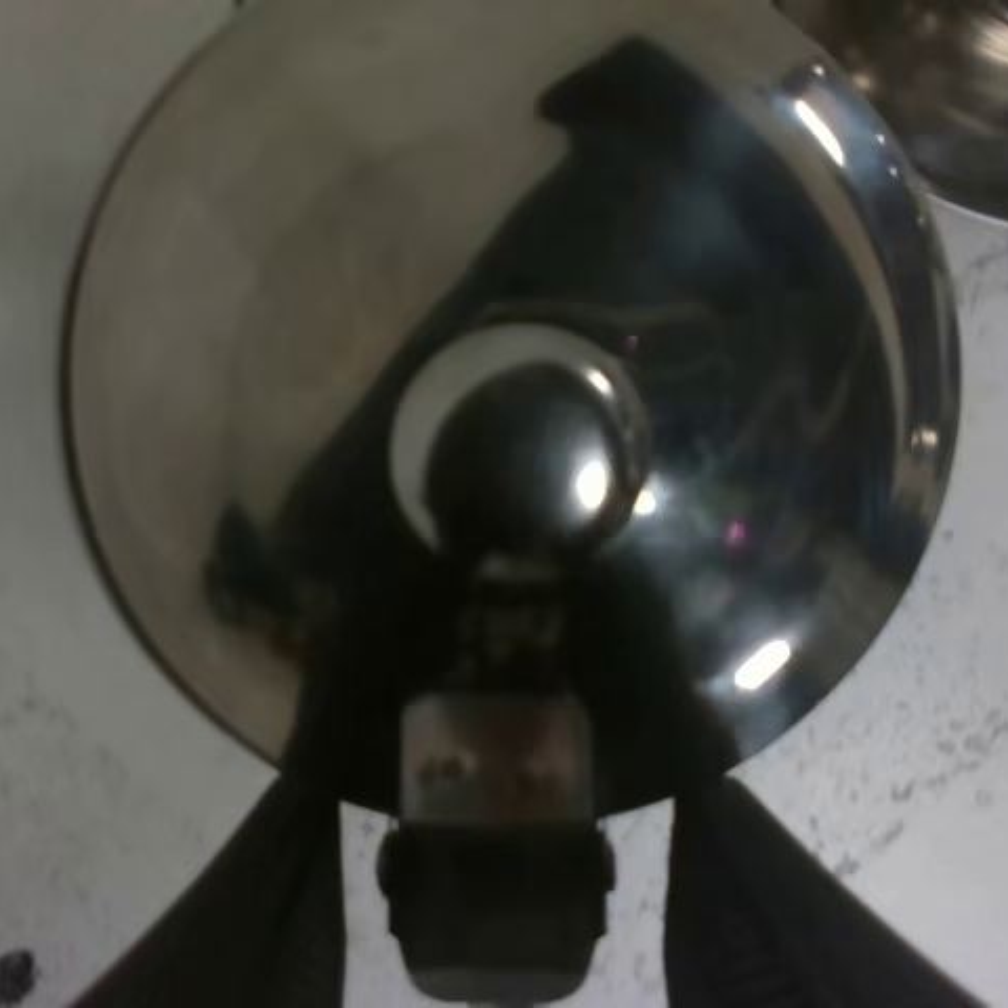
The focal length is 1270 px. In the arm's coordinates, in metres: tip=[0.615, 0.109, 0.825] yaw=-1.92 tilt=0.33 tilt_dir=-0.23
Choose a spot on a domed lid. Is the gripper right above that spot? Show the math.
Domed lid: pixel (505, 429)
Where the gripper would land: (511, 820)
Offset right in the picture ≈ 0.000 m
Offset up in the picture ≈ 0.038 m
Picture right, in the arm's axes = (cos(yaw), sin(yaw)) = (cos(-1.92), sin(-1.92)) = (-0.342, -0.940)
Picture up, in the arm's axes = (-sin(yaw), cos(yaw)) = (0.940, -0.342)
Move = offset right · picture right + offset up · picture up = 0.000 · (-0.342, -0.940) + 0.038 · (0.940, -0.342) = (0.036, -0.013) m
Goal = tip + move = (0.615, 0.109) + (0.036, -0.013) = (0.651, 0.096) m
Length of the move = √(0.036² + (-0.013)²) = 0.038 m
Lined up (within 0.02 m)? 0.038 ≥ 0.02, so no
